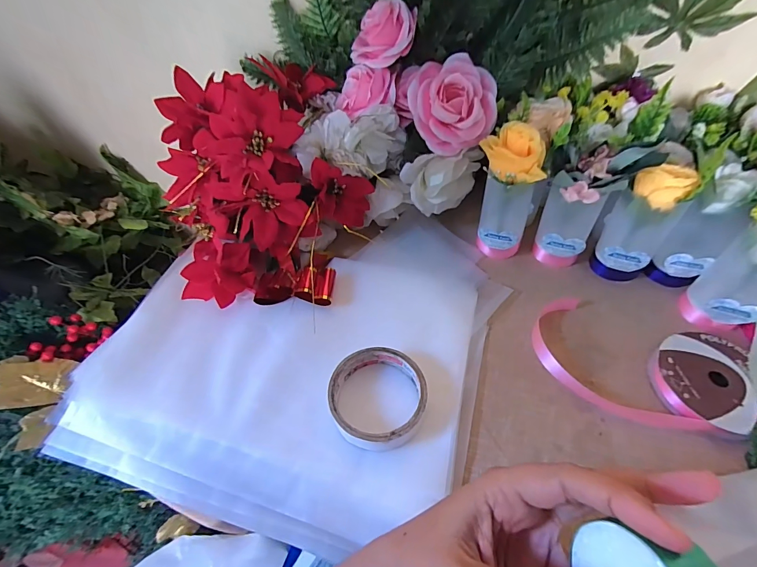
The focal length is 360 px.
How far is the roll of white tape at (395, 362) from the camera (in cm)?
32.5
